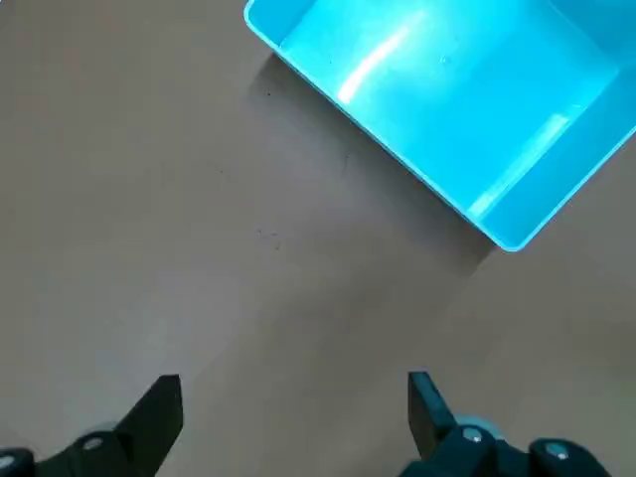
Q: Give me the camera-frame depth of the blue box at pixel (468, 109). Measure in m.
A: 0.422 m, roughly.
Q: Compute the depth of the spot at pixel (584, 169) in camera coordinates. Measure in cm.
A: Around 34.8 cm.
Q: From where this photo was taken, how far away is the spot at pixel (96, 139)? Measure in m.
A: 0.457 m.
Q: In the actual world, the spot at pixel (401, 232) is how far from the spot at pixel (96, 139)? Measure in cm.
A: Around 37.9 cm, point to point.
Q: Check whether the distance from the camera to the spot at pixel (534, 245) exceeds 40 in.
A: No
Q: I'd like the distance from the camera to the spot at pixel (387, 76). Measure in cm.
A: About 42.2 cm.
